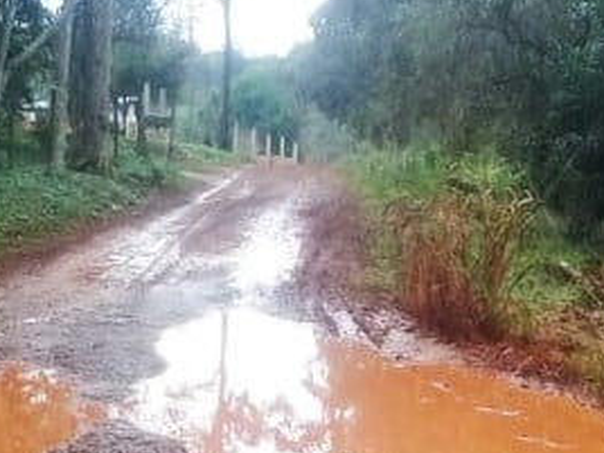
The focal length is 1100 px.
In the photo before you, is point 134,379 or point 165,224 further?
point 165,224

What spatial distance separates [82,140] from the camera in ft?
82.1

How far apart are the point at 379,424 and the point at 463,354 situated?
227cm

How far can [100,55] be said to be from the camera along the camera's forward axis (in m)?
24.4

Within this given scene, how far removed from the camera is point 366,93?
3197 centimetres

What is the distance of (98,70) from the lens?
2463cm

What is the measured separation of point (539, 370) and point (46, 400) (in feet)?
13.8

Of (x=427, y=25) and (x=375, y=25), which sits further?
(x=375, y=25)

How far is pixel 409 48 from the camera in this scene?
22.3 meters

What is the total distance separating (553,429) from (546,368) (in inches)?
56.1

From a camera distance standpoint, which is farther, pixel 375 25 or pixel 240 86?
pixel 240 86

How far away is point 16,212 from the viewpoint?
17420 millimetres

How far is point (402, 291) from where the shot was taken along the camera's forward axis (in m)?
12.0

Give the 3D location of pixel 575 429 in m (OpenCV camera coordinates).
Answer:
(2.03, 1.51, 8.03)

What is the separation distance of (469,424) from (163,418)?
7.51 ft

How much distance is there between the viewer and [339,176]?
30681mm

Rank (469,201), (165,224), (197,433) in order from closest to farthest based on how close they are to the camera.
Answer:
(197,433) < (469,201) < (165,224)

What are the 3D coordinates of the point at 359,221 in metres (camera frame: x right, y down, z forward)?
(1.03, -0.07, 19.63)

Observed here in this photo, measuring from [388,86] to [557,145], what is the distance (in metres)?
10.8

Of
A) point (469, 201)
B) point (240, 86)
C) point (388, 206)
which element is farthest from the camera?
point (240, 86)

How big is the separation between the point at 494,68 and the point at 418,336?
906cm

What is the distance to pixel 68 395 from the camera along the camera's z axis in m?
8.07

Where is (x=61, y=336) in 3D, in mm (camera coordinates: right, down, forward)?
(-2183, 1010, 9927)
